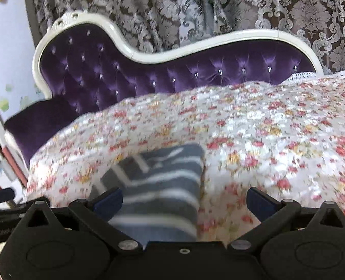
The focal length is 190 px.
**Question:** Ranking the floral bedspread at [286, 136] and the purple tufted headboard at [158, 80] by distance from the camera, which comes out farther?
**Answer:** the purple tufted headboard

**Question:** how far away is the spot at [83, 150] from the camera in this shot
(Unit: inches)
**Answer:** roughly 18.4 in

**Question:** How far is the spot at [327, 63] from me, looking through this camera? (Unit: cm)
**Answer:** roughly 51.1 cm

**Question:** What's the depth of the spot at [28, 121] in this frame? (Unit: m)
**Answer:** roughly 0.648 m

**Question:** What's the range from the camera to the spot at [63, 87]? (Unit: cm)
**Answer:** roughly 79.2 cm

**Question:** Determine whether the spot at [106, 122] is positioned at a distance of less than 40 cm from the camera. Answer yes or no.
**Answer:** no

